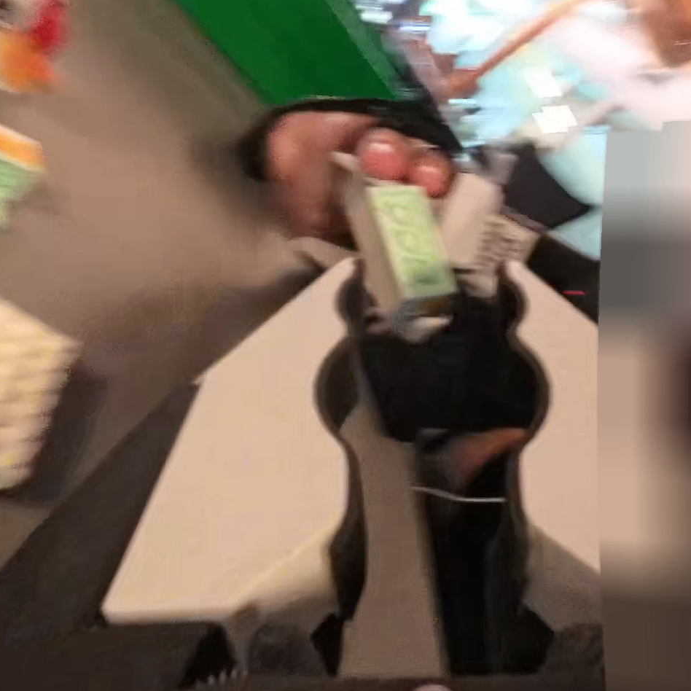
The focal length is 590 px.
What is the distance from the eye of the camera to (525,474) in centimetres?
7.6

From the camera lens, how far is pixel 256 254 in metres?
0.353

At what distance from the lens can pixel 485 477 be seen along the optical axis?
40.4 cm

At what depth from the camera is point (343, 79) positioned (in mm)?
501

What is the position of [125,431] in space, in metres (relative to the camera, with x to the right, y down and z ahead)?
(-0.068, 0.027, 0.208)

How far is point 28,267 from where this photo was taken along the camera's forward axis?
213mm

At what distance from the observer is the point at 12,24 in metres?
0.224

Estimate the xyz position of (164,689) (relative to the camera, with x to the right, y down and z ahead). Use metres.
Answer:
(-0.016, 0.033, 0.061)

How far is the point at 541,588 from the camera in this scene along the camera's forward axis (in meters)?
0.070

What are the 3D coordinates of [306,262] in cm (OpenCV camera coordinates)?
(-2.0, -5.7, 40.8)

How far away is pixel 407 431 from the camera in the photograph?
389mm

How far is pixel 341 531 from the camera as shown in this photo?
0.239 feet
